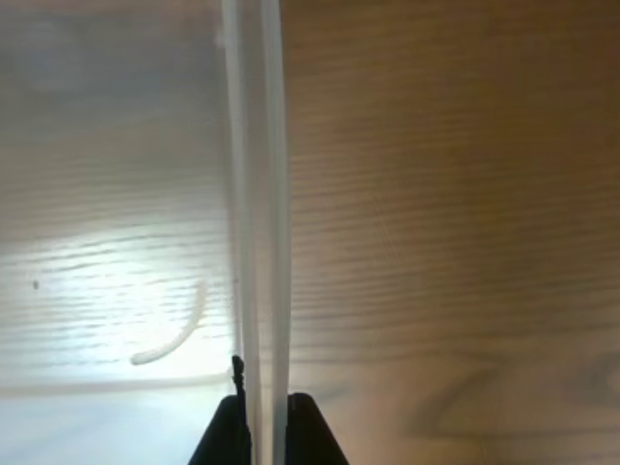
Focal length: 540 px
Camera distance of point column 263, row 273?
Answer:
~0.244 metres.
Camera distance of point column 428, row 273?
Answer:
~0.261 metres.
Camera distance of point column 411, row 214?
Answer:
~0.248 metres.
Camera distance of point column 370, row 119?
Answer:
~0.227 metres.
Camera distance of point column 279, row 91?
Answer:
~0.215 metres.
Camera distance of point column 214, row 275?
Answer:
~0.239 metres.
